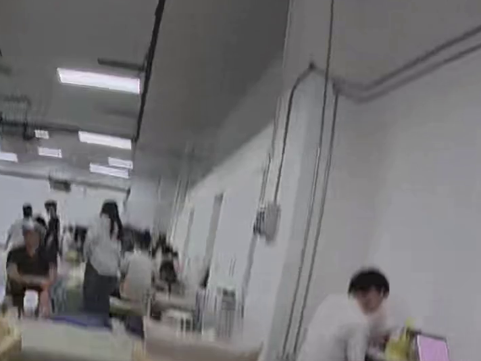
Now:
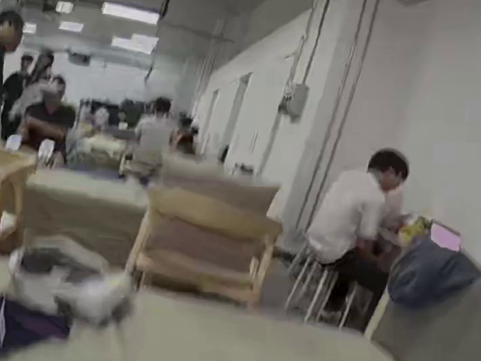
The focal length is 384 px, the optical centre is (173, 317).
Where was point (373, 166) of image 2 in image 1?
[353, 289]
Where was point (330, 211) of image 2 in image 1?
[316, 342]
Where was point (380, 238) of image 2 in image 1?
[367, 359]
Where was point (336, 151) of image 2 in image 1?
[314, 265]
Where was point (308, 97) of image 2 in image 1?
[280, 217]
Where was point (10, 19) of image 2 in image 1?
out of view
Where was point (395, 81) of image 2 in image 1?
[363, 187]
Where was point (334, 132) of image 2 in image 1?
[310, 248]
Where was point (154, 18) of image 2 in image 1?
[127, 144]
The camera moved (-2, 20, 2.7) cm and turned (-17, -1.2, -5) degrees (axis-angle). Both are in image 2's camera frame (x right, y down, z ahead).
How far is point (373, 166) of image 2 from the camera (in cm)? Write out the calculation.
Match in image 1: (353, 289)
Lens distortion: too large to triangulate
Depth by eye ≈ 194.2 cm
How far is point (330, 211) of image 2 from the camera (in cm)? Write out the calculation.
Match in image 1: (316, 342)
Lens distortion: too large to triangulate
Depth by eye ≈ 202.0 cm
